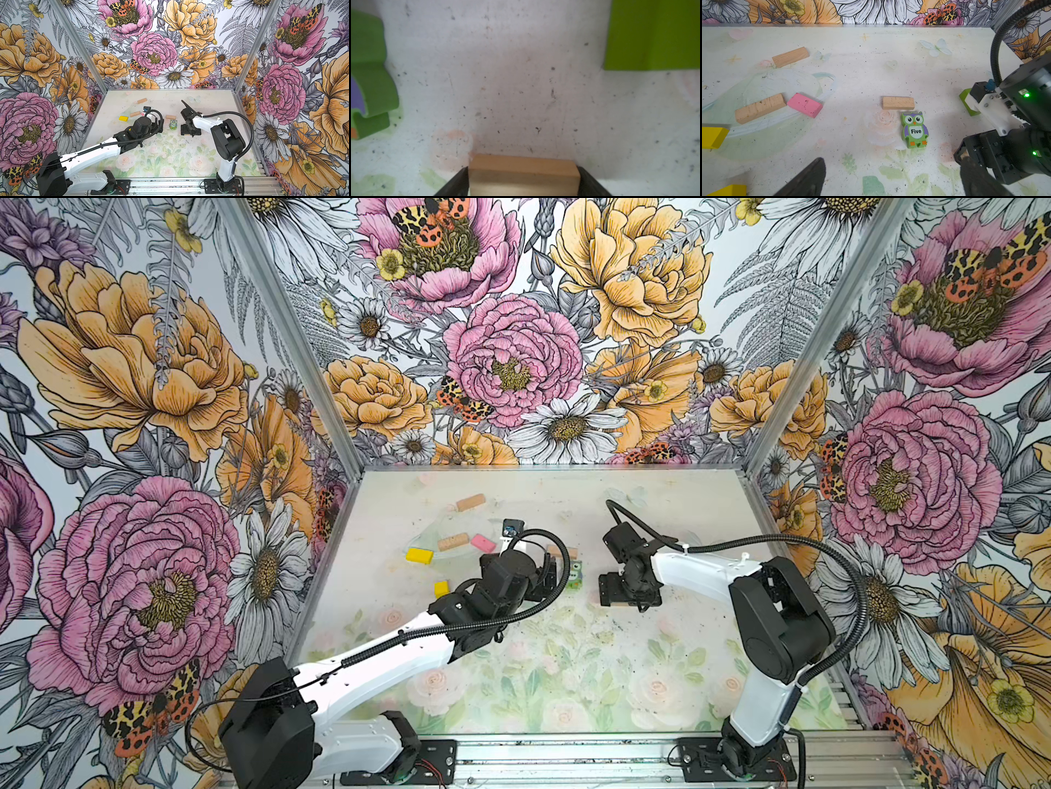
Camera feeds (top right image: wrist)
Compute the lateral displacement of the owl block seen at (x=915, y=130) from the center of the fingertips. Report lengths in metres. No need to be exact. 0.05 metres right
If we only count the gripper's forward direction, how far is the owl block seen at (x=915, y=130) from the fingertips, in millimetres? roughly 161 millimetres
